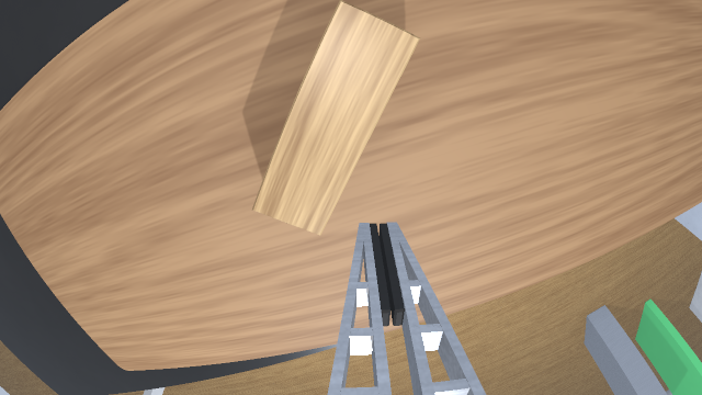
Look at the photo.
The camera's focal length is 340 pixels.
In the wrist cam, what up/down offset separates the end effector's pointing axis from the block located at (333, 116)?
up 1.9 centimeters

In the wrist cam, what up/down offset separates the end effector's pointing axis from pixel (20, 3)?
up 11.2 centimeters

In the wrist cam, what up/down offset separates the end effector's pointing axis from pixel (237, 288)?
down 10.9 centimeters

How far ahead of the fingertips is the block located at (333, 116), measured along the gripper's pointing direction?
roughly 6.0 centimeters

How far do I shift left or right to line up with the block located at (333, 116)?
left 1.4 centimeters

